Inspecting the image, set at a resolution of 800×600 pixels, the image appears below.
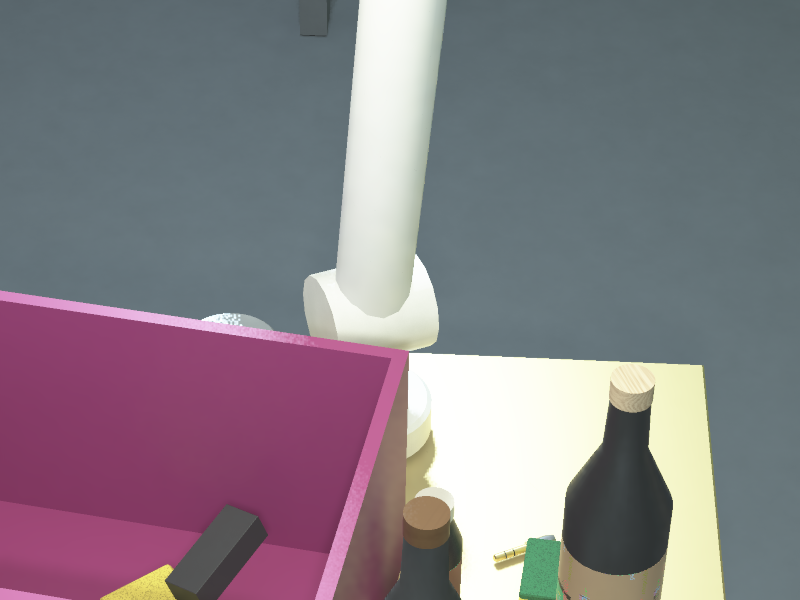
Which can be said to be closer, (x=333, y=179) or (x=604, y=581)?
(x=604, y=581)

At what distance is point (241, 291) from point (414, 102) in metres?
1.531

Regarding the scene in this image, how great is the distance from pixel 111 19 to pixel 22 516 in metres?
1.963

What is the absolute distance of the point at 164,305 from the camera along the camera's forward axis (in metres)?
3.059

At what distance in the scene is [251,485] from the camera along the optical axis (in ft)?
5.642

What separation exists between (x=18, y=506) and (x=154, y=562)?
131 millimetres

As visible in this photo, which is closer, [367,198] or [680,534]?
[367,198]

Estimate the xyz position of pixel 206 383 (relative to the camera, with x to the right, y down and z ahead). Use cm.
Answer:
(-14.7, 6.3, 166.0)

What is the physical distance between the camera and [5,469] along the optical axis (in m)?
1.766

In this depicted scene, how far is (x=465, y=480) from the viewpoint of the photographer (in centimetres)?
182.2

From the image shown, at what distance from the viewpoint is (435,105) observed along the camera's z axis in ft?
11.314

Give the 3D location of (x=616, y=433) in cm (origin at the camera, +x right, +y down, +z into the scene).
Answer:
(14.7, 9.1, 148.6)

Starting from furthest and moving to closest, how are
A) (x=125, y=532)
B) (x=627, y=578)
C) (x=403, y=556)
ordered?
(x=125, y=532) > (x=627, y=578) > (x=403, y=556)

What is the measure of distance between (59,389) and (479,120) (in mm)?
1800

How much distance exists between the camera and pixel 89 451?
1.733m

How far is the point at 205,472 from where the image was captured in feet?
5.646

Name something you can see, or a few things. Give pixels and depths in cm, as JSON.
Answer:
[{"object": "block", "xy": [217, 556], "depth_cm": 166.1}]

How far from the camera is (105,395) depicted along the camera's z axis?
5.544 feet
